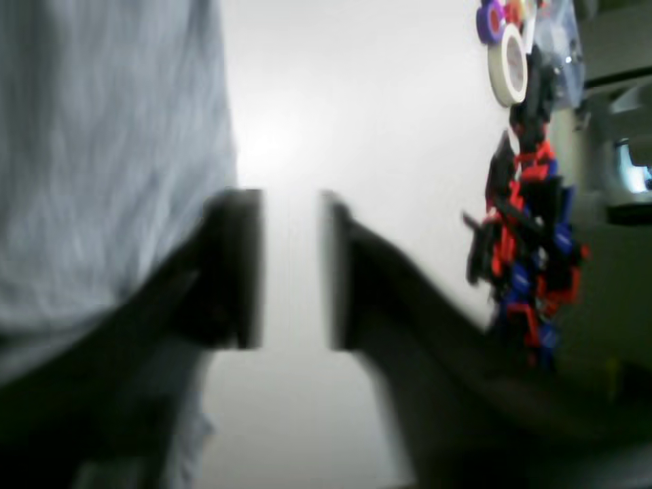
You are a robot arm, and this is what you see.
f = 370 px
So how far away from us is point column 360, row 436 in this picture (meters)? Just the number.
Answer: 0.33
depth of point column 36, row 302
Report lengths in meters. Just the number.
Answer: 0.16
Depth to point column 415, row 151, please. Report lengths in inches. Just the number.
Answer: 16
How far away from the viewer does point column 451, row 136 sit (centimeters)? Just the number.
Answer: 48
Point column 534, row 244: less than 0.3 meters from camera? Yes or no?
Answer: no
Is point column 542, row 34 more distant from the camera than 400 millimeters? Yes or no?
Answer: yes
